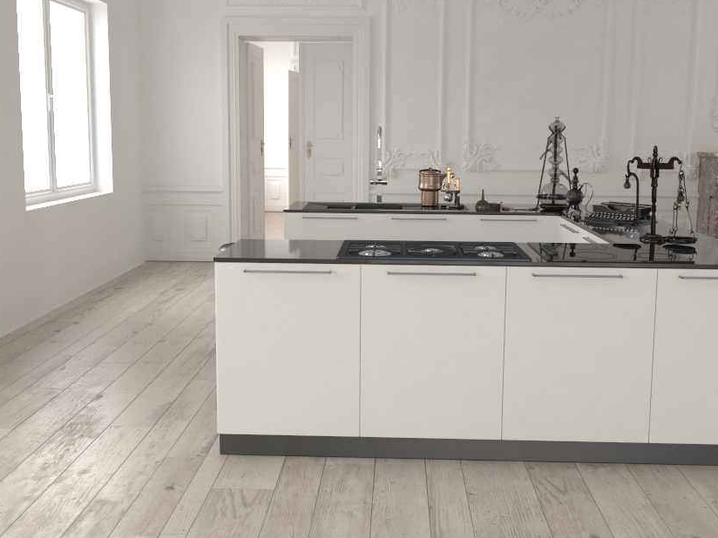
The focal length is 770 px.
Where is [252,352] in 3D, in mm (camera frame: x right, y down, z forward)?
(-462, 359, 3378)

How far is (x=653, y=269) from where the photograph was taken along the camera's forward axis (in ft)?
10.6

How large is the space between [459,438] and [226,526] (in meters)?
1.08

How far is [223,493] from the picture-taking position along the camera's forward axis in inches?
123

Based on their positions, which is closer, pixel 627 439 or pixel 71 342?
pixel 627 439

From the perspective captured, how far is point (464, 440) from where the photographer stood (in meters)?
3.41

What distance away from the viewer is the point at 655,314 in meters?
3.26

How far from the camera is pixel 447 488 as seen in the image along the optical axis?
10.4ft

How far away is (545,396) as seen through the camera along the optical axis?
11.0ft

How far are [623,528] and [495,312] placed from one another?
0.96 meters

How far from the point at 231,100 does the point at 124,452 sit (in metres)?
5.26

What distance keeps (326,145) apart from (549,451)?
5845mm

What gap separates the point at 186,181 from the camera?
8272 millimetres

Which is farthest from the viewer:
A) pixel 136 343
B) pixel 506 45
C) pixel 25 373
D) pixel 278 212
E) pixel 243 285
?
pixel 278 212

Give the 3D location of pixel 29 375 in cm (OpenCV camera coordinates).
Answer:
(-192, 62, 456)

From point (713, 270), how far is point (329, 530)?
6.18ft

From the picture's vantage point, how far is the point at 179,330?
5575 mm

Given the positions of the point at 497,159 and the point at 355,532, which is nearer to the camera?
the point at 355,532

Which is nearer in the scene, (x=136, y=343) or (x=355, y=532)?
(x=355, y=532)

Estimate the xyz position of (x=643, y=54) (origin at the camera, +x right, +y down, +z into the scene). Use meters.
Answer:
(2.94, -2.22, 7.80)

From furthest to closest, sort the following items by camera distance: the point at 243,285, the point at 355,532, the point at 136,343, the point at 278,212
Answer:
the point at 278,212 > the point at 136,343 > the point at 243,285 > the point at 355,532

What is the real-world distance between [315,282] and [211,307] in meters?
3.14

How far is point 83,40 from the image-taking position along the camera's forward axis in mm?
7088
